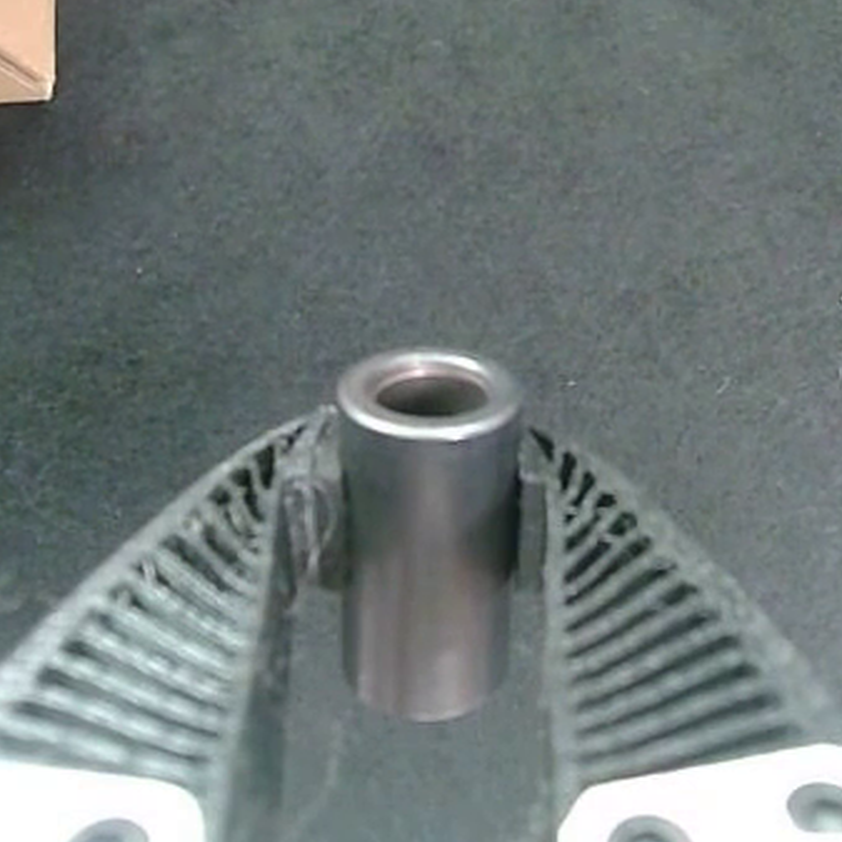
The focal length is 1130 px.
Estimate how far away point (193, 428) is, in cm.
24.4
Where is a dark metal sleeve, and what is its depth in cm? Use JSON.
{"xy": [425, 563], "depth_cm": 11.9}
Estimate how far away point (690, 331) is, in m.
0.233
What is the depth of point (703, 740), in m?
0.084
